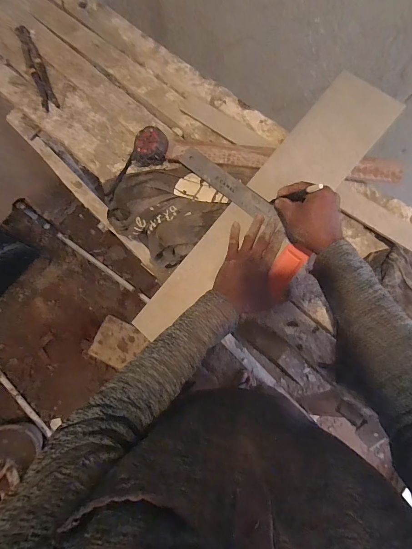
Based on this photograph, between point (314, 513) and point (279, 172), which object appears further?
point (279, 172)

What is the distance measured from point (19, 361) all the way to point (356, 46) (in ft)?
5.657

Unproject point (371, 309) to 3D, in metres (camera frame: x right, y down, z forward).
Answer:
(0.204, 0.043, 0.375)

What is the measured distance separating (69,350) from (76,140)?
1.151 meters

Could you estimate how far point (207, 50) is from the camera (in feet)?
3.025

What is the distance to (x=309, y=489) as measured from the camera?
246mm

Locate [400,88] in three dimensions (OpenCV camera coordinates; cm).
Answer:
(41.0, -39.3, 64.2)

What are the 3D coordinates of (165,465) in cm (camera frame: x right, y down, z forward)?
(-3.6, 16.8, 26.8)

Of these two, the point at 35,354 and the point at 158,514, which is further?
the point at 35,354

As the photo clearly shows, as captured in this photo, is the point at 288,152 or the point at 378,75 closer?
the point at 288,152

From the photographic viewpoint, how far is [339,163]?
52.8 centimetres

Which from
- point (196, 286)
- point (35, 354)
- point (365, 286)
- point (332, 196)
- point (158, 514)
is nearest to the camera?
point (158, 514)

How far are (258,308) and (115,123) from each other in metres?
0.494

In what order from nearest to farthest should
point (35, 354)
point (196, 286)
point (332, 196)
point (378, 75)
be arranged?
1. point (332, 196)
2. point (196, 286)
3. point (378, 75)
4. point (35, 354)

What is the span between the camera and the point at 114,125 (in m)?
0.653

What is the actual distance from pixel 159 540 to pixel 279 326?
14.43 inches

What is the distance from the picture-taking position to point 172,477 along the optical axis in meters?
0.250

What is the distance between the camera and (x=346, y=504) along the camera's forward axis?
23.0 cm

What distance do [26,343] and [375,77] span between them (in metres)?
1.693

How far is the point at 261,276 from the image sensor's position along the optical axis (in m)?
0.505

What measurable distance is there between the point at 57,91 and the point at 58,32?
6.30 inches

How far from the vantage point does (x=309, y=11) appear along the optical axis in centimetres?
62.6

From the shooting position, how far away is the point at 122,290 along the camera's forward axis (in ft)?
4.949
